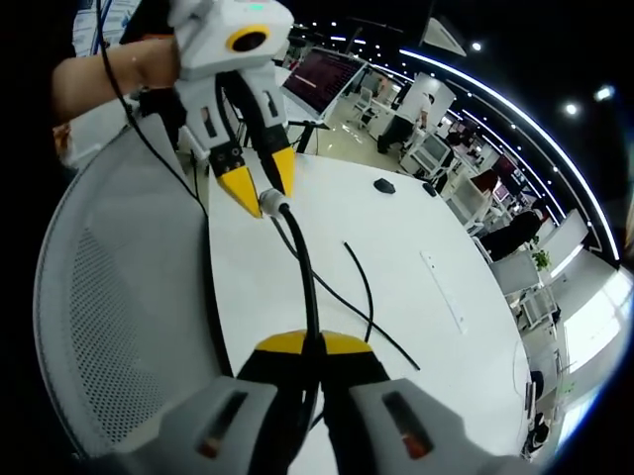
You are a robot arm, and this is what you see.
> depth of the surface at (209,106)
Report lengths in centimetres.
11.2
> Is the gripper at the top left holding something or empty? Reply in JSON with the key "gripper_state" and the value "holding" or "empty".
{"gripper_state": "holding"}
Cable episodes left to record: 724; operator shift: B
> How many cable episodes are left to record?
724 episodes
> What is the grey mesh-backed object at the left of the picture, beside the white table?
an office chair
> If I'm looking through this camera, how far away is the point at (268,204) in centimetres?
15.6
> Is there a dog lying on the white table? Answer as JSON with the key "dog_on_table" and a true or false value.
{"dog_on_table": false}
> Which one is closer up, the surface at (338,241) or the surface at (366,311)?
surface at (366,311)
